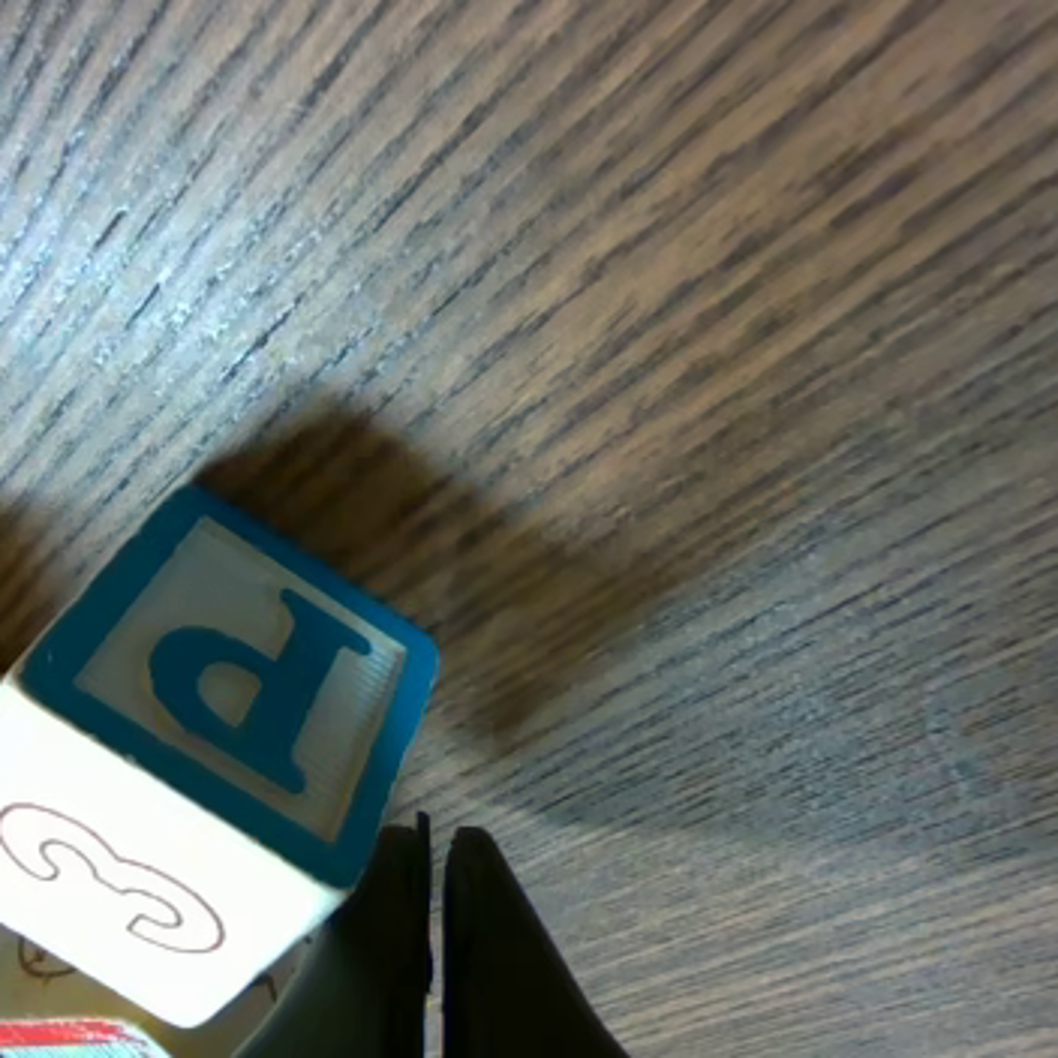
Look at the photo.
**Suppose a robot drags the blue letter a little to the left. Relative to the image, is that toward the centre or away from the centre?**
away from the centre

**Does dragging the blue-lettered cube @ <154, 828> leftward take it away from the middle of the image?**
yes

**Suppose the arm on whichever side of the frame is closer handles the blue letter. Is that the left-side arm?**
yes

